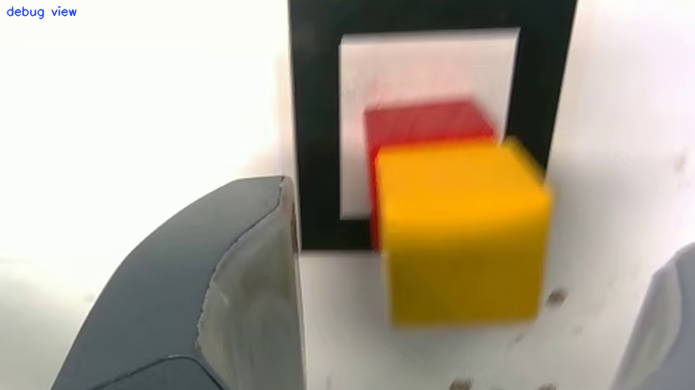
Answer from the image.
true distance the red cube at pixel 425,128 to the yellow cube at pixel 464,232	5.5 centimeters.
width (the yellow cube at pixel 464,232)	4.1 centimeters.
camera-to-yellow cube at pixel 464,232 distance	13.4 centimeters.
